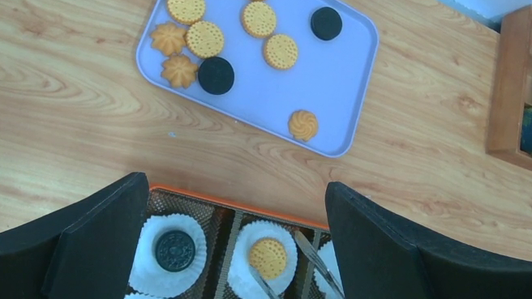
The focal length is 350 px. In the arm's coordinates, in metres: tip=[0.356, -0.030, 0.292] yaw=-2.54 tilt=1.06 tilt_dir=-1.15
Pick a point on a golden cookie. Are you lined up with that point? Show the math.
Golden cookie: pixel (186, 5)
Spot straight below the gripper: (167, 190)
Offset right in the picture ≈ 0.014 m
Offset up in the picture ≈ 0.226 m
Picture right, in the arm's axes = (cos(yaw), sin(yaw)) = (cos(-2.54), sin(-2.54)) = (-0.824, -0.566)
Picture up, in the arm's axes = (-sin(yaw), cos(yaw)) = (0.566, -0.824)
Move = offset right × picture right + offset up × picture up = 0.014 × (-0.824, -0.566) + 0.226 × (0.566, -0.824) = (0.116, -0.194) m
New position = tip + move = (0.356, -0.030) + (0.116, -0.194) = (0.472, -0.224) m
Length of the move = √(0.116² + (-0.194)²) = 0.226 m
Lined up (within 0.02 m)? 0.226 ≥ 0.02, so no
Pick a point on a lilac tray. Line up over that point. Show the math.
Lilac tray: pixel (319, 87)
Spot straight below the gripper: (167, 190)
Offset right in the picture ≈ 0.208 m
Offset up in the picture ≈ 0.147 m
Picture right, in the arm's axes = (cos(yaw), sin(yaw)) = (cos(-2.54), sin(-2.54)) = (-0.824, -0.566)
Picture up, in the arm's axes = (-sin(yaw), cos(yaw)) = (0.566, -0.824)
Move = offset right × picture right + offset up × picture up = 0.208 × (-0.824, -0.566) + 0.147 × (0.566, -0.824) = (-0.088, -0.239) m
New position = tip + move = (0.356, -0.030) + (-0.088, -0.239) = (0.268, -0.269) m
Length of the move = √((-0.088)² + (-0.239)²) = 0.255 m
Lined up before moving (within 0.02 m)? 0.255 ≥ 0.02, so no
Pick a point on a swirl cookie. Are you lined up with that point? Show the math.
Swirl cookie: pixel (302, 125)
Spot straight below the gripper: (167, 190)
Offset right in the picture ≈ 0.180 m
Offset up in the picture ≈ 0.091 m
Picture right, in the arm's axes = (cos(yaw), sin(yaw)) = (cos(-2.54), sin(-2.54)) = (-0.824, -0.566)
Picture up, in the arm's axes = (-sin(yaw), cos(yaw)) = (0.566, -0.824)
Move = offset right × picture right + offset up × picture up = 0.180 × (-0.824, -0.566) + 0.091 × (0.566, -0.824) = (-0.097, -0.177) m
New position = tip + move = (0.356, -0.030) + (-0.097, -0.177) = (0.259, -0.207) m
Length of the move = √((-0.097)² + (-0.177)²) = 0.202 m
Lined up (within 0.02 m)? 0.202 ≥ 0.02, so no
